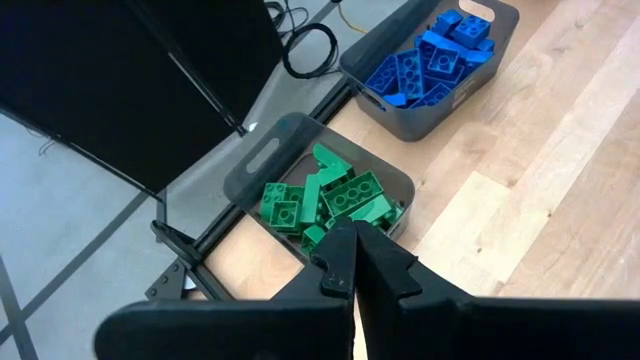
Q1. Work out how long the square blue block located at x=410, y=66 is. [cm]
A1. Looks like 6.5 centimeters.

